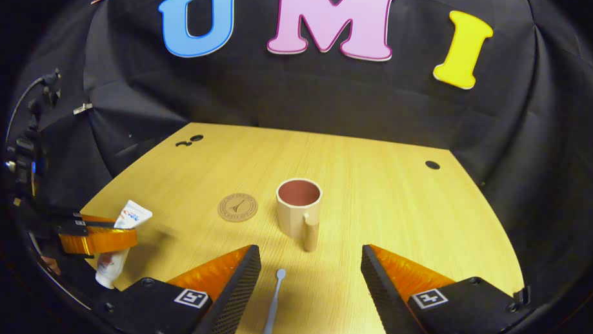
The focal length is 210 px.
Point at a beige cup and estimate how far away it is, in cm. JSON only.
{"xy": [299, 193], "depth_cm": 36.3}
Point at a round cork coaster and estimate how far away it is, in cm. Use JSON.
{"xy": [239, 205], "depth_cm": 41.7}
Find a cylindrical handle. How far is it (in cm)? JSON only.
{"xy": [311, 222], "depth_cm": 27.5}
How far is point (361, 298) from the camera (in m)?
0.238
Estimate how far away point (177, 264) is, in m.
0.263
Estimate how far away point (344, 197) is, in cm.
45.3
